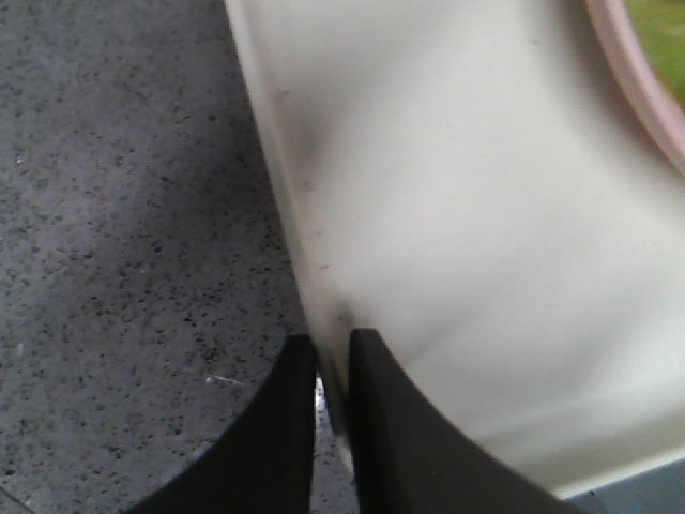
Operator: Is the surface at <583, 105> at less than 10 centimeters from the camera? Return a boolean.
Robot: False
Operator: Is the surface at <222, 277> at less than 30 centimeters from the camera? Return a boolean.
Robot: True
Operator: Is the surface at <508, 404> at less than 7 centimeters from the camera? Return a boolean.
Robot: False
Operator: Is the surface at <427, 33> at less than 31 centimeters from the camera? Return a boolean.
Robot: True
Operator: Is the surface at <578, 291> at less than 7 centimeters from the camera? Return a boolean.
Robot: False
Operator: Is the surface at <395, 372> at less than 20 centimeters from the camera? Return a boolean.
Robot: True
